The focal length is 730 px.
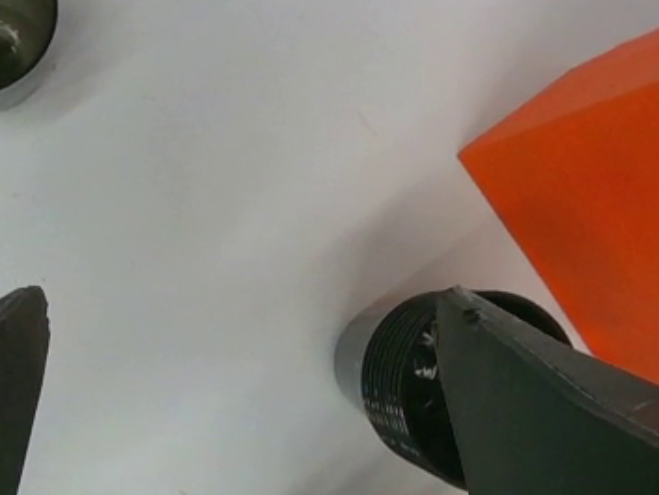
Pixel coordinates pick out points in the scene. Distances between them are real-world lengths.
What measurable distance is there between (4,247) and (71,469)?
134 millimetres

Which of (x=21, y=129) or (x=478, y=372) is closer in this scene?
(x=478, y=372)

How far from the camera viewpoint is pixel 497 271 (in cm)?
49.2

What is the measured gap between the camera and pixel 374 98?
47.4 cm

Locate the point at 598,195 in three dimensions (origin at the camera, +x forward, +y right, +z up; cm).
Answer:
(39.5, 13.8, 2.7)

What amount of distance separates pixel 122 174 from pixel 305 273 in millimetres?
127

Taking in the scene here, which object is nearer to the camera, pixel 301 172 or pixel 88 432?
pixel 88 432

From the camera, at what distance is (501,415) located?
11.6 cm

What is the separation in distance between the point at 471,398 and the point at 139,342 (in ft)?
1.06

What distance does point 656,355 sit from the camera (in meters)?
0.45

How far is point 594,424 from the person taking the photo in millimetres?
86

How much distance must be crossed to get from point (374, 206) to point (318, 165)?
44 mm

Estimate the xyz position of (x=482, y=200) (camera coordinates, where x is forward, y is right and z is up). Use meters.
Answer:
(0.492, 0.099, 0.031)

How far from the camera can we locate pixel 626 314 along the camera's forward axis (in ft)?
1.46

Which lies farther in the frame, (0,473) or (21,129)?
(21,129)

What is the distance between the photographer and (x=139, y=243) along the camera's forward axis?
42.6 centimetres

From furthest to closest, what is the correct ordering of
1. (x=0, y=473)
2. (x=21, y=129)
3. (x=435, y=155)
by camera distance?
(x=435, y=155) > (x=21, y=129) > (x=0, y=473)

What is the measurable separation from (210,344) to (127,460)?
0.268 feet

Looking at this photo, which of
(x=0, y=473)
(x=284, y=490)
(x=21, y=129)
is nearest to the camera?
(x=0, y=473)

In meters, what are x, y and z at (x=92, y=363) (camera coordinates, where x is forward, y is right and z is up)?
(0.415, -0.138, -0.067)

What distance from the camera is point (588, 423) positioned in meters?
0.09

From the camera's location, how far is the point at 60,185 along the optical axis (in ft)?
1.36

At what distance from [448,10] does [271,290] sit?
222 millimetres
